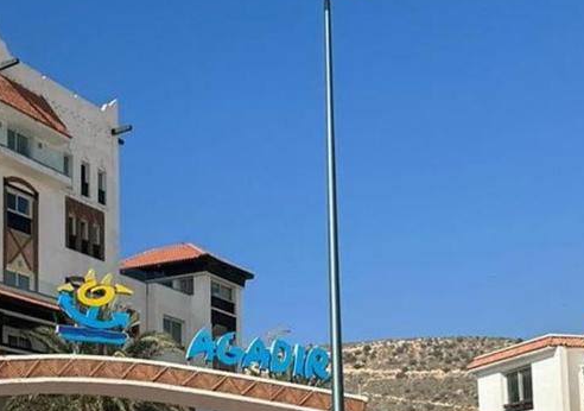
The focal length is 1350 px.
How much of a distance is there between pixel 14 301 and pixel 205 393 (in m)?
15.9

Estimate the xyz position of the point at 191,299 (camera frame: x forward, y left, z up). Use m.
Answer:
(70.87, 5.28, -4.97)

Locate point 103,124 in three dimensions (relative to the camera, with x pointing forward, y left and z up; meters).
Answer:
(65.09, 9.11, 3.94)

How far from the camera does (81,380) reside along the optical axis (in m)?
38.6

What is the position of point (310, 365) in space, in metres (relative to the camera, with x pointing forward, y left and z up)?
(45.64, -0.61, -5.38)

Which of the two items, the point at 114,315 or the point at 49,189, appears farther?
the point at 49,189

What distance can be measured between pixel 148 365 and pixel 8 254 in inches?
695

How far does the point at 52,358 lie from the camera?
126ft

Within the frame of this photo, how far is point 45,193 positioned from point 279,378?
17.9 metres

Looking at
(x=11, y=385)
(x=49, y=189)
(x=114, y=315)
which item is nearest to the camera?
(x=11, y=385)

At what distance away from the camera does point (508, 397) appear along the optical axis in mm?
55487

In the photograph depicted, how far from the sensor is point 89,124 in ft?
210

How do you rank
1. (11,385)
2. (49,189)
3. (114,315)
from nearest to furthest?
(11,385)
(114,315)
(49,189)

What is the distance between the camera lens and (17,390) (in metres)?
39.6

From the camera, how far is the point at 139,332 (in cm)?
5787

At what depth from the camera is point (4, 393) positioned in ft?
131

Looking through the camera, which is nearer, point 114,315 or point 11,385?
point 11,385

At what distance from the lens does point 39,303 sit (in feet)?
179

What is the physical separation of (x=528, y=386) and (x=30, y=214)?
21785 millimetres

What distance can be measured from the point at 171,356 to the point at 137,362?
79.3ft

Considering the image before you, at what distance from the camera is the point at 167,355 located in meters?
62.0

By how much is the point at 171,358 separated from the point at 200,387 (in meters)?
23.8
